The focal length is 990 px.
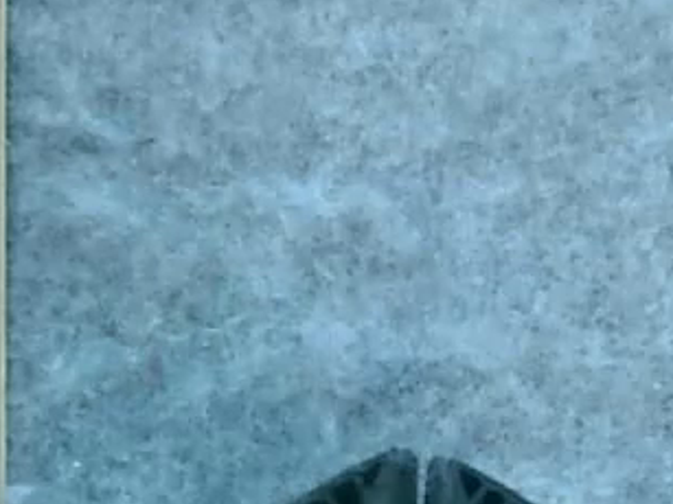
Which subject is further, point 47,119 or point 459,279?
point 47,119

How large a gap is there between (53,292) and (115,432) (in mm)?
24

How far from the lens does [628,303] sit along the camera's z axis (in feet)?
0.446

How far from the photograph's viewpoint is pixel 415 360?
0.462ft

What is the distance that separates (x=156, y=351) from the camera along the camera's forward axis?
0.492 feet

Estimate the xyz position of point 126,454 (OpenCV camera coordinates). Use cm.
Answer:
(-3.0, 2.9, 14.8)

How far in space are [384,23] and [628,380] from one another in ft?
0.215

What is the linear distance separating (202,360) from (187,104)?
1.57 inches

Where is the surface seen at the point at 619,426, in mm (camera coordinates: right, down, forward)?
(39, 24, 133)

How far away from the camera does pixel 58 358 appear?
0.153 m

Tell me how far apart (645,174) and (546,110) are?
0.017 metres

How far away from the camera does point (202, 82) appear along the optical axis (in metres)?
0.158

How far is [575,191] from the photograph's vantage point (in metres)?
0.141

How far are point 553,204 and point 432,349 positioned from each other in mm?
27

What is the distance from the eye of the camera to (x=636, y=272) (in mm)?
137

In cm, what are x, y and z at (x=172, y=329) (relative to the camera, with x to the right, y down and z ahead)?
(-2.4, 1.2, 15.0)

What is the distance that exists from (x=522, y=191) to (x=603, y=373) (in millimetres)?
29

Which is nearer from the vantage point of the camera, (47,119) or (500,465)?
(500,465)

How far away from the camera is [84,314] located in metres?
0.154

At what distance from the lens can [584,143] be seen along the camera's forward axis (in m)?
0.142
